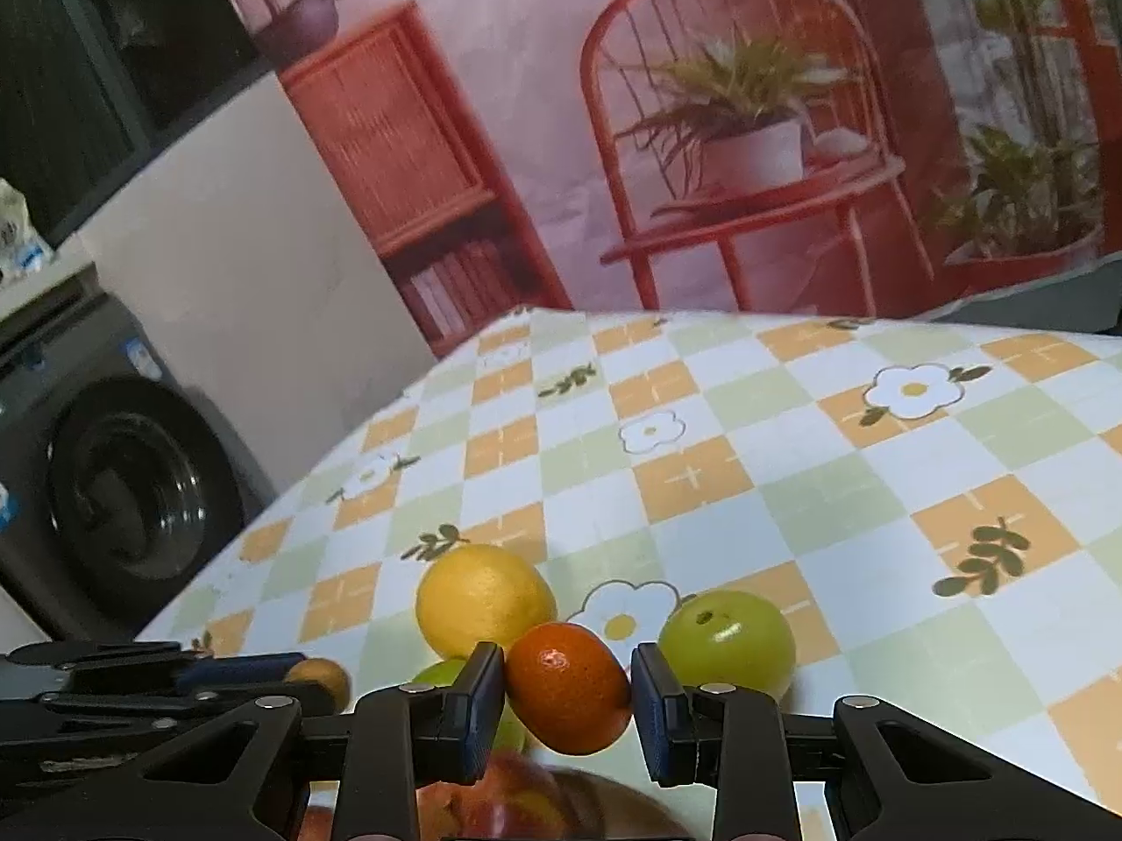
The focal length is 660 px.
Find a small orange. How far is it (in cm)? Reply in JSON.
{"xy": [571, 695], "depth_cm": 13.7}
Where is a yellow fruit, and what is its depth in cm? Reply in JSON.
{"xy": [478, 591], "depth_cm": 26.0}
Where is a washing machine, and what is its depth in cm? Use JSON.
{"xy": [69, 461], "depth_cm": 87.3}
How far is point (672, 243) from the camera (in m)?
0.845
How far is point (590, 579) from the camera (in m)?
0.314
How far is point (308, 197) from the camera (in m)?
1.057
